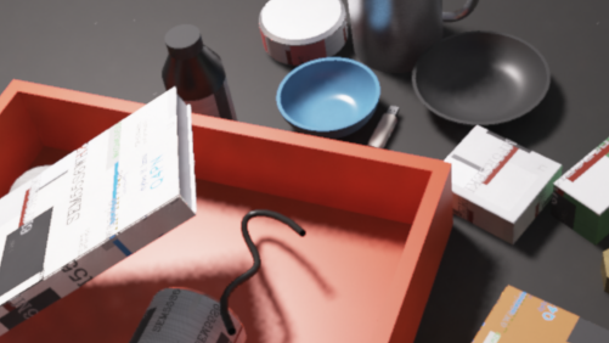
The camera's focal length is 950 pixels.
What's the range from the camera to the can at (303, 26)? (Unit: millimeters)

Roughly 910 mm.

What's the range from the camera to the mug at (401, 4)? (Unit: millimeters)

Roughly 839 mm.

What's the range from the camera to the box at (500, 184)? (Unit: millimeters)

Roughly 760 mm.

What's the range from the camera to the surface at (595, 257)? (Unit: millimeters)

Roughly 738 mm.

What's the range from the camera to the surface at (225, 281)? (Unit: millimeters)

Roughly 764 mm.

What's the range from the camera to the surface at (485, 33)? (Unit: millimeters)

Roughly 885 mm.

The surface at (204, 176) vs the surface at (158, 54): is the first one nearer the camera?

Yes

